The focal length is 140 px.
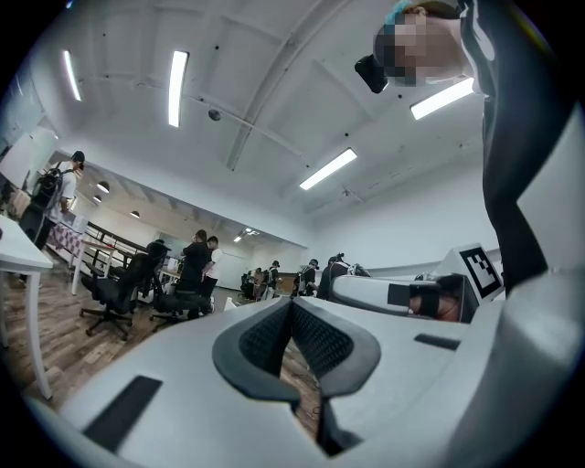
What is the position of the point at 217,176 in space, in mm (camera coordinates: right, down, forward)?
(-1740, -1280, 2847)

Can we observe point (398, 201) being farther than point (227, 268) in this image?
No

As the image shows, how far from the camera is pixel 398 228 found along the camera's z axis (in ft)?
7.479

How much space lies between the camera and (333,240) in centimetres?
348.1

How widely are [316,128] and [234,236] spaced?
535.5cm

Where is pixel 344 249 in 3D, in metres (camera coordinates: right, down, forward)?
(1.233, 0.430, 3.140)

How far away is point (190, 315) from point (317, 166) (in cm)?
361.2

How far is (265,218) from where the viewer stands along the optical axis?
336.0 cm

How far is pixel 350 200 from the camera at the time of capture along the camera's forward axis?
332.7 cm

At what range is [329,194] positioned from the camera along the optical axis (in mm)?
3349

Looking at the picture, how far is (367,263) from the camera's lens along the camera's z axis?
2.597 meters

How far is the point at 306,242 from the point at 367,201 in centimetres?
197.6

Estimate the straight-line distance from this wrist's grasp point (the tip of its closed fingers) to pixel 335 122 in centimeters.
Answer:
261.9

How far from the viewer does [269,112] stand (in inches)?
72.26

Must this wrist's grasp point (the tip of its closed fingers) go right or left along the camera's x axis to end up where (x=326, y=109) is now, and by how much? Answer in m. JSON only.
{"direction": "right", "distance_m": 0.528}

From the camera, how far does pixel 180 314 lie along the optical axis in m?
1.452

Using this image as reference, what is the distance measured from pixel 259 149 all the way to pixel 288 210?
177.1cm

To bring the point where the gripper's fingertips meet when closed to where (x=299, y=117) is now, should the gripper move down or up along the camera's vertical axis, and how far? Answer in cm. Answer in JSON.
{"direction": "up", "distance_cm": 193.8}

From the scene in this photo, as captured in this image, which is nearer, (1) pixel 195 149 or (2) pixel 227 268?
(1) pixel 195 149

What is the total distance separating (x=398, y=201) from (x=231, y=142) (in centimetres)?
368.8

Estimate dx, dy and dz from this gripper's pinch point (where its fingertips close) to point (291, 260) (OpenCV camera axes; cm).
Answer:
(-4.3, 89.6, 446.8)

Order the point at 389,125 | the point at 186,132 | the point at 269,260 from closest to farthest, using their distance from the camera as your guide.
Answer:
the point at 389,125 → the point at 186,132 → the point at 269,260

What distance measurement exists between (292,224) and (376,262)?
2290 millimetres

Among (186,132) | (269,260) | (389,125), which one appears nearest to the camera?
(389,125)

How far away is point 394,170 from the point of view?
7.513 ft

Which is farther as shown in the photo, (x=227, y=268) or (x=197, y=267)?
(x=227, y=268)

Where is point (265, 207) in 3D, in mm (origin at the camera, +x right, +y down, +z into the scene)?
(-673, -609, 3421)
